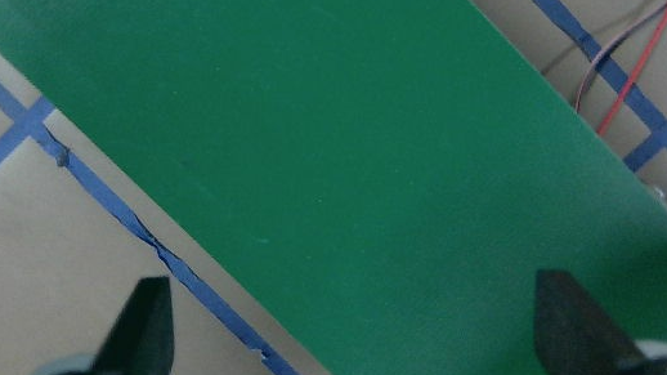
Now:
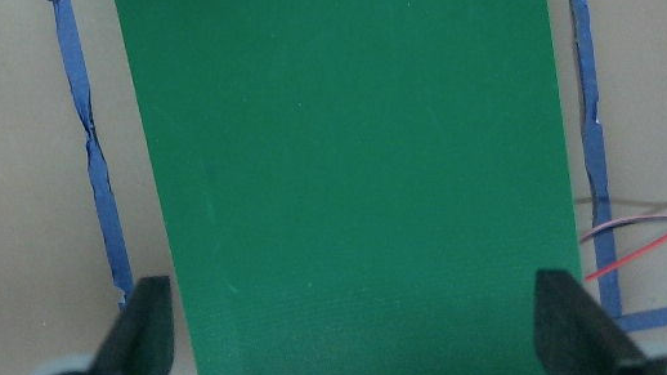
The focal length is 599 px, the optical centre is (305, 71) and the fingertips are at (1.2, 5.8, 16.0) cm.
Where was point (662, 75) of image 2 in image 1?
out of view
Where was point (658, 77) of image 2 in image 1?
out of view
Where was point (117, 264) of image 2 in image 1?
[241, 331]
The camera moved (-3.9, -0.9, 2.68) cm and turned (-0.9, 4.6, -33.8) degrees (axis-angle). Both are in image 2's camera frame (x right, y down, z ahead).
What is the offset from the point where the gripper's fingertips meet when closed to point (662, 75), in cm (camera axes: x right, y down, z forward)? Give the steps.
Match in image 1: out of view, so can't triangulate
Estimated depth ≈ 28.3 cm
Right of the camera = (x - centre x) × depth / focal length = (662 - 305) × 28.3 / 599 = 16.9 cm
Down from the camera = (y - centre y) × depth / focal length = (75 - 71) × 28.3 / 599 = 0.2 cm
Offset = (right, down, depth) - fingertips = (16.9, 0.2, 28.3) - (1.2, 5.8, 16.0) = (15.7, -5.6, 12.3) cm
Between the fingers? no
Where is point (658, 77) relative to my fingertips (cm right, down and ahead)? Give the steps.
Match in image 1: out of view, so can't triangulate
Estimated depth ≈ 28.3 cm
Right of the camera = (x - centre x) × depth / focal length = (658 - 305) × 28.3 / 599 = 16.7 cm
Down from the camera = (y - centre y) × depth / focal length = (77 - 71) × 28.3 / 599 = 0.3 cm
Offset = (right, down, depth) - fingertips = (16.7, 0.3, 28.3) - (1.2, 5.8, 16.0) = (15.5, -5.5, 12.3) cm
Between the fingers? no
